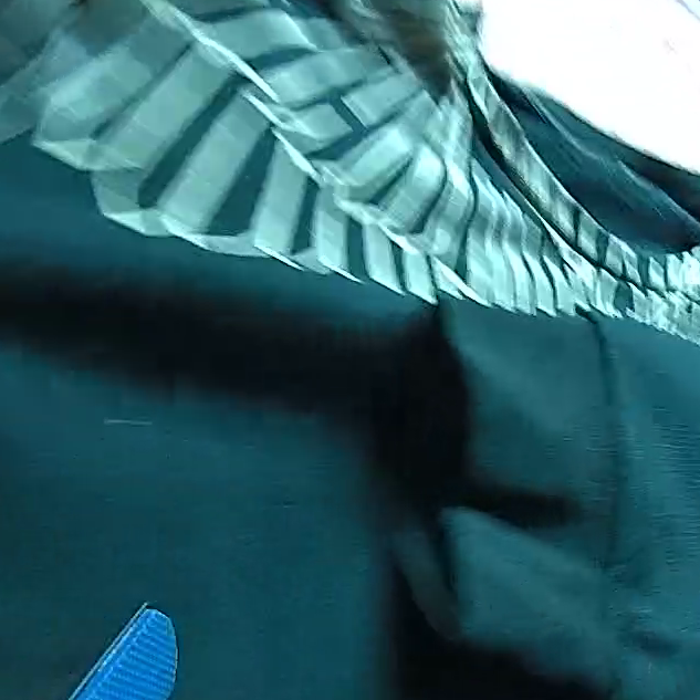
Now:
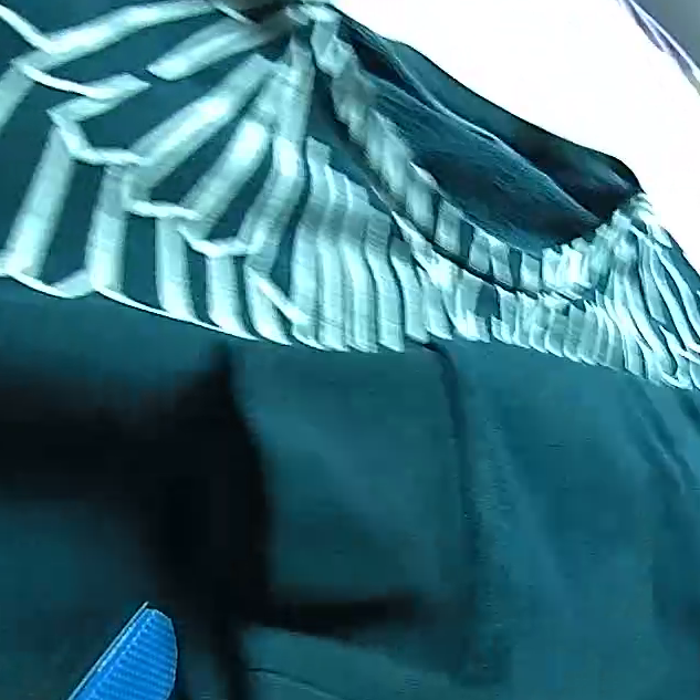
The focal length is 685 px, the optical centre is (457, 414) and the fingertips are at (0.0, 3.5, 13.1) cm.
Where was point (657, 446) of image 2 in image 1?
out of view
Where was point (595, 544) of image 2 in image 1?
out of view
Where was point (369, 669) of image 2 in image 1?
[538, 552]
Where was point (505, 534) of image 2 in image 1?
[644, 468]
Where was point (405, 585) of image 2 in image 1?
[567, 489]
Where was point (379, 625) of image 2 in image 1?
[544, 523]
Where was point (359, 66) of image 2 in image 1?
[509, 110]
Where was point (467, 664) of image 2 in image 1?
[612, 564]
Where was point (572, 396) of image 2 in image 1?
[698, 370]
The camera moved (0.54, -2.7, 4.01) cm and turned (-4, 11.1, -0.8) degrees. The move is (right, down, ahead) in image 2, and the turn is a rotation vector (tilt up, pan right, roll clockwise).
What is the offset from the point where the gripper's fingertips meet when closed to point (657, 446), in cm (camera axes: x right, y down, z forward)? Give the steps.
Same point in image 1: out of view, so can't triangulate
Depth by eye: about 24.9 cm
Right of the camera: about 7.5 cm
Down from the camera: about 1.2 cm
Offset = (right, down, depth) - fingertips = (7.5, 1.2, 24.9) - (0.0, 3.5, 13.1) = (7.5, -2.3, 11.8) cm
Between the fingers? no
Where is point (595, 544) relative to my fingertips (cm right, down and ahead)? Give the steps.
Same point in image 1: out of view, so can't triangulate
Depth by eye: about 20.2 cm
Right of the camera = (x - centre x) * depth / focal length = (595 - 457) * 20.2 / 685 = 4.1 cm
Down from the camera = (y - centre y) * depth / focal length = (544 - 414) * 20.2 / 685 = 3.8 cm
Offset = (right, down, depth) - fingertips = (4.1, 3.8, 20.2) - (0.0, 3.5, 13.1) = (4.1, 0.3, 7.1) cm
Between the fingers? no
